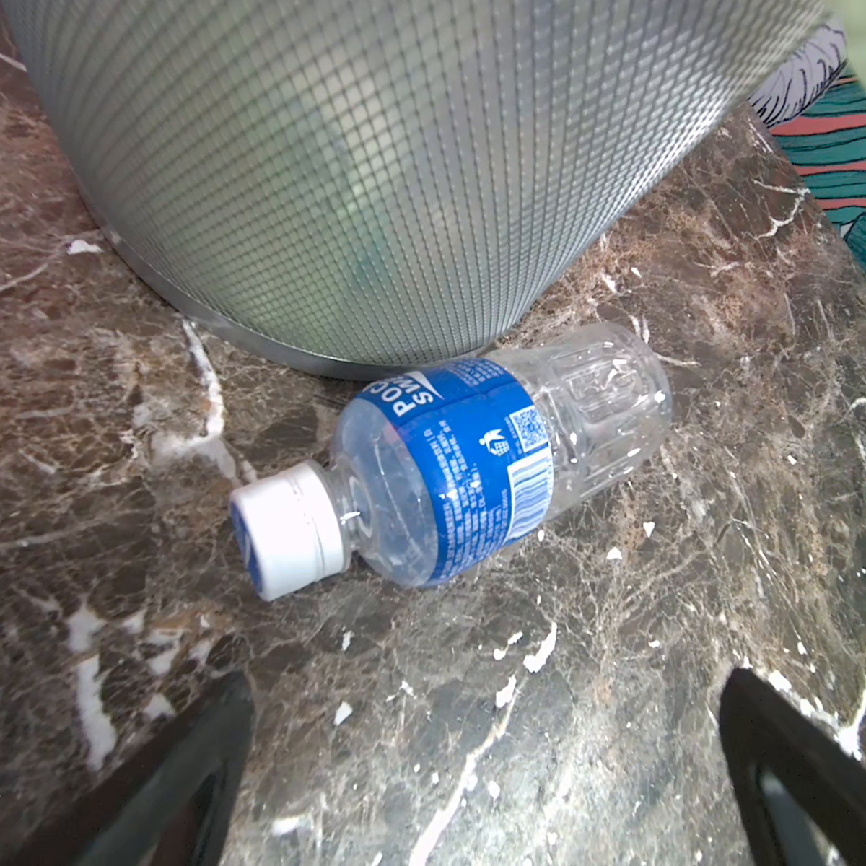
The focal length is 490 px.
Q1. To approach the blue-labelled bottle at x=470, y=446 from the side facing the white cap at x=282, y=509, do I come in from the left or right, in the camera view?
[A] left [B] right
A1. [A]

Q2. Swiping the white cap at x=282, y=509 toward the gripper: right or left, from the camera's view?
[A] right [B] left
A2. [A]

